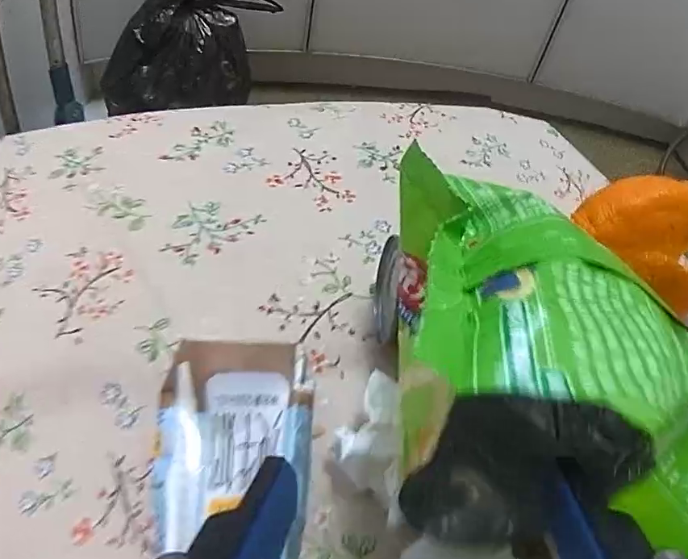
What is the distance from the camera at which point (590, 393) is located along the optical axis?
8.9cm

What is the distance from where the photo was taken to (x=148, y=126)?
0.310 metres

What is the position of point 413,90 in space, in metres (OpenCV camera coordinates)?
(0.114, -0.341, 0.840)

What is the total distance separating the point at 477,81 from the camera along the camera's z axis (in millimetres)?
819

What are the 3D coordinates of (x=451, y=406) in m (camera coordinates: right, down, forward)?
(0.022, 0.026, 0.096)

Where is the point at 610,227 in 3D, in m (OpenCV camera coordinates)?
(0.153, -0.034, 0.258)

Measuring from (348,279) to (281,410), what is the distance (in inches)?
3.50

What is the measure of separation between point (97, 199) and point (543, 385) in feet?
0.859

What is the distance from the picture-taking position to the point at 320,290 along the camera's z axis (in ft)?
0.815

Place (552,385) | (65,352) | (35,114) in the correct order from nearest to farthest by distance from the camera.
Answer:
1. (552,385)
2. (65,352)
3. (35,114)

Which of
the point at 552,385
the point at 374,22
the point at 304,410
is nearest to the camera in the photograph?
the point at 552,385

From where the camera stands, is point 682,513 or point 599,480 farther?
point 682,513

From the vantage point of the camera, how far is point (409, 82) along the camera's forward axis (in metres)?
0.823

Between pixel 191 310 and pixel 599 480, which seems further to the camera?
pixel 191 310

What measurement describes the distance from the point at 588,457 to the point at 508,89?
871 mm

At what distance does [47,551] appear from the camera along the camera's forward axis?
0.156 meters

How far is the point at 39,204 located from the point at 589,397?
296 mm

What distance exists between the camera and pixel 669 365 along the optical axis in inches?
3.93

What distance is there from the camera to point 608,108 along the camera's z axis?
85.0 centimetres

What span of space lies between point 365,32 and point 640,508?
78.2cm

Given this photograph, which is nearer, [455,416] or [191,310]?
[455,416]

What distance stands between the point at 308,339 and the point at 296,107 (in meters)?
0.192

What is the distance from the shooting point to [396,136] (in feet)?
1.119
